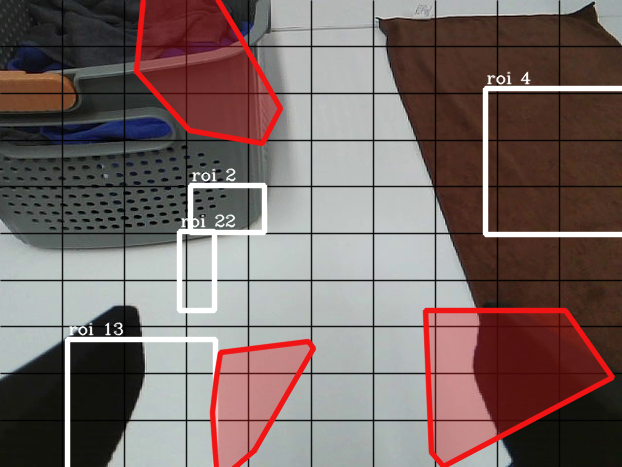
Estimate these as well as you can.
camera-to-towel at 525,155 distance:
53cm
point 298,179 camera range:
50cm
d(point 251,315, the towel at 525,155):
34cm
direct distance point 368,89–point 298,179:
18cm
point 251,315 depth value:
40cm
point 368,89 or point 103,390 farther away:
Point 368,89
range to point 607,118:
57cm
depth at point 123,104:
31cm
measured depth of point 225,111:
34cm
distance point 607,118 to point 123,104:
54cm
